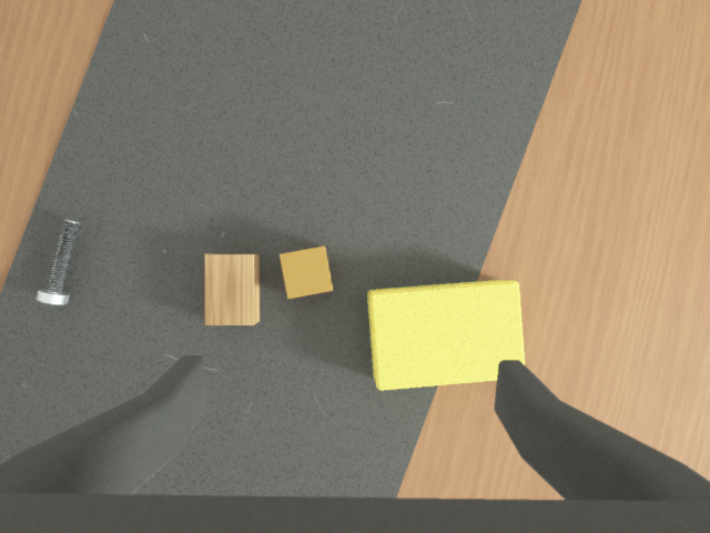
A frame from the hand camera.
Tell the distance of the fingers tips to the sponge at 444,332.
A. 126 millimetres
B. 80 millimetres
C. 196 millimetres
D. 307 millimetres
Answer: C.
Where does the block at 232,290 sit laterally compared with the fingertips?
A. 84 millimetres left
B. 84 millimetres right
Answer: A.
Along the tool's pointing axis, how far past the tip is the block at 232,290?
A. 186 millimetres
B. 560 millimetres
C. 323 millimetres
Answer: A.
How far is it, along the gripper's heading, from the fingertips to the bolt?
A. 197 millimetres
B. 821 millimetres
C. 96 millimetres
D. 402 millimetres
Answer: A.
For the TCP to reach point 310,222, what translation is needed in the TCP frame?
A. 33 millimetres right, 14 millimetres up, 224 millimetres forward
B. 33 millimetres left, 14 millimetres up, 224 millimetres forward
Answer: B.
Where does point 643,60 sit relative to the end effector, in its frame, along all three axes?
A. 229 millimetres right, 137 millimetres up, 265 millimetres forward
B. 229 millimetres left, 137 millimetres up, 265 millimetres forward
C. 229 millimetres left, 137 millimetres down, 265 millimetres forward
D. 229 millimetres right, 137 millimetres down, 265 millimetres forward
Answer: A.
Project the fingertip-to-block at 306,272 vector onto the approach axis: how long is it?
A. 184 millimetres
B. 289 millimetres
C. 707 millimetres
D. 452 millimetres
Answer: A.
